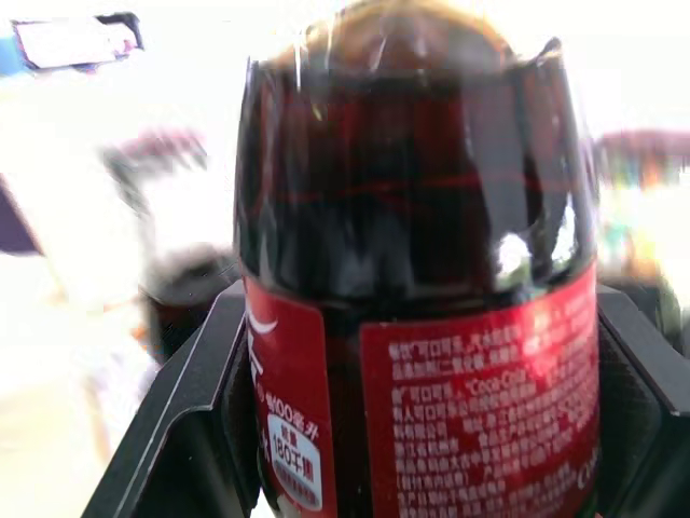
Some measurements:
Please tell me the depth of the surface at <217, 364> as seen from the camera. Answer in a sentence.

It's roughly 64 mm from the lens.

Estimate the real-world distance between the surface at <233, 439> and the surface at <217, 364>. Answer in a sentence.

That's roughly 11 mm.

Need depth of the surface at <440, 428> from the camera. Answer in a sentence.

I'd estimate 53 mm.

Say the depth of the surface at <366, 468>. Tell me briefly.

Looks like 55 mm.

distance camera the surface at <372, 436>
Tell me briefly.

Roughly 54 mm.

i need the depth for the surface at <629, 385>
Answer in a sentence.

The camera is 60 mm from the surface at <629, 385>.

I'm wondering how far the surface at <629, 385> is from the surface at <366, 468>. Tell me briefly.

Somewhere around 39 mm.

